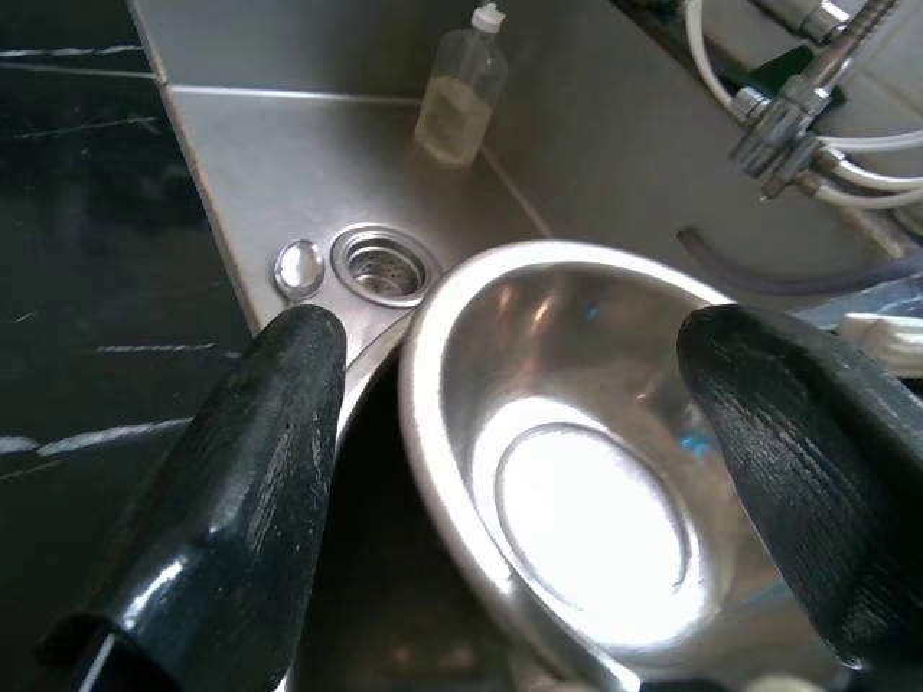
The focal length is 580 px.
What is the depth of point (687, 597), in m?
0.14
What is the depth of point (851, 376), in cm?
6.9
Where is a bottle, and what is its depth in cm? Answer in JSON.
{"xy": [469, 68], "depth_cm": 57.6}
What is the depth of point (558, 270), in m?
0.14
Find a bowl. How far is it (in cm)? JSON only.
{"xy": [574, 483], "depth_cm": 15.8}
